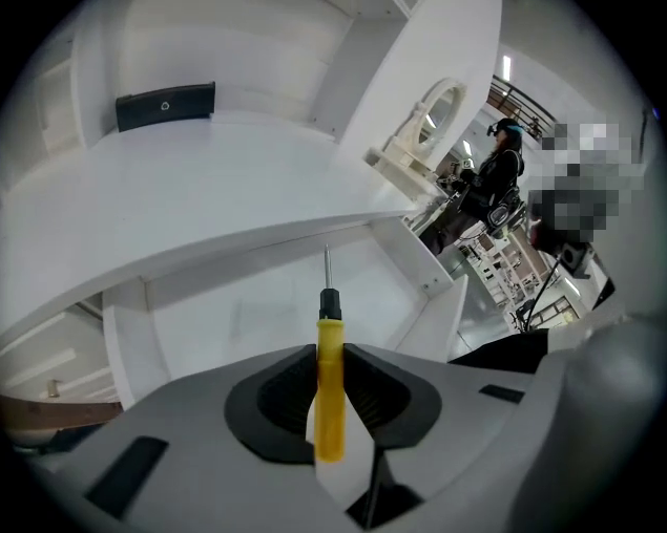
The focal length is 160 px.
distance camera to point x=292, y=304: 9 inches
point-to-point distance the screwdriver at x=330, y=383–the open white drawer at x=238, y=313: 6 inches
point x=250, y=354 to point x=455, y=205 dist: 59 inches
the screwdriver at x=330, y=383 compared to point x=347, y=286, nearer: the screwdriver at x=330, y=383
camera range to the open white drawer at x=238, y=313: 8 inches
